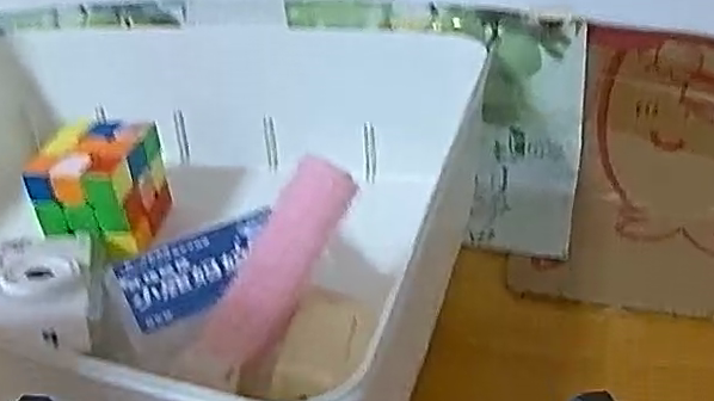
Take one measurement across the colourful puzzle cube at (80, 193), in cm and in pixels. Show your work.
Real size ≈ 7.2 cm
Endpoints: (30, 205), (165, 175)
Size in pixels = sqrt((165 - 30)^2 + (205 - 175)^2) = 138 px
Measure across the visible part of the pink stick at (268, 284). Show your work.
Real size ≈ 8.5 cm
Endpoints: (219, 370), (336, 166)
Size in pixels = sqrt((336 - 219)^2 + (370 - 166)^2) = 235 px
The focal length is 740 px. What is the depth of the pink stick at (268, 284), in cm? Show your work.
Depth = focal length * real size / size in pixels = 740 * 8.5 / 235 = 26.8 cm
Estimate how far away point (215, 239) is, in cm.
32.1
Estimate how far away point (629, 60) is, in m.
0.33
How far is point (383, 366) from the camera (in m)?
0.20
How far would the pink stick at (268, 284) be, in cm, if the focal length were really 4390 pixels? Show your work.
Depth = focal length * real size / size in pixels = 4390 * 8.5 / 235 = 158.8 cm
